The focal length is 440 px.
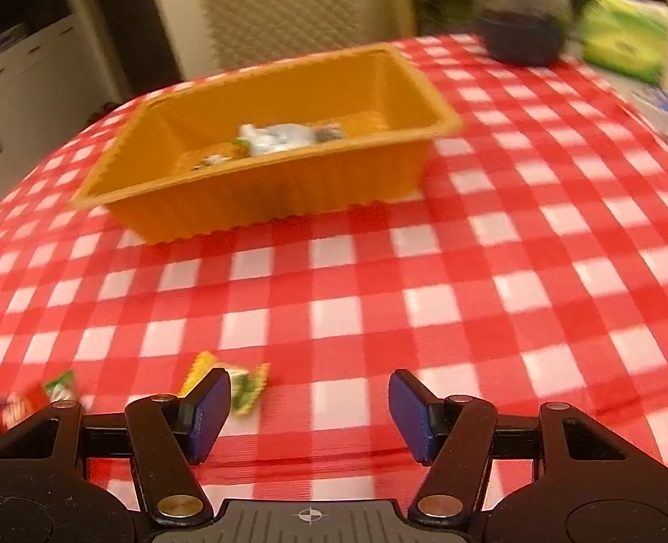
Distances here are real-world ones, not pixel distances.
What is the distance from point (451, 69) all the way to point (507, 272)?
0.35m

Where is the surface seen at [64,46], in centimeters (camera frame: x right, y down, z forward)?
(-177.0, -150.5, 225.8)

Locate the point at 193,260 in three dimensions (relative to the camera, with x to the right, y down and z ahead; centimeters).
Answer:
(-10.2, -0.8, 31.3)

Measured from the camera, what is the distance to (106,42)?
2630mm

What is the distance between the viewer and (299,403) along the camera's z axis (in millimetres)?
217

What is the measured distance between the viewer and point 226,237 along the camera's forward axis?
32.5cm

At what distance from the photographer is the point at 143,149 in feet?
1.25

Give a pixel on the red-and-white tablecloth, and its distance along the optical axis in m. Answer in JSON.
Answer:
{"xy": [489, 277], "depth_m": 0.257}

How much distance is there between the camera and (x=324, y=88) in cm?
42.3

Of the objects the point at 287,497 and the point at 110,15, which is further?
the point at 110,15

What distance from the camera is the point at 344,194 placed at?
0.31 m

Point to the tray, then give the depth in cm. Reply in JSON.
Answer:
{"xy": [275, 194], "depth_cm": 30.2}

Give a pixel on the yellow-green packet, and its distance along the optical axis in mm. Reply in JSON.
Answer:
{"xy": [246, 387], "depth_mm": 218}

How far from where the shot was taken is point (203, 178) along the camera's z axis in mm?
266

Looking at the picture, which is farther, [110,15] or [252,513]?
[110,15]

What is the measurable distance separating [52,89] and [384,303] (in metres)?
2.87

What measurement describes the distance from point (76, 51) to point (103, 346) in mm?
3091

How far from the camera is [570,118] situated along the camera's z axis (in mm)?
373

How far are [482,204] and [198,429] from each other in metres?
0.27
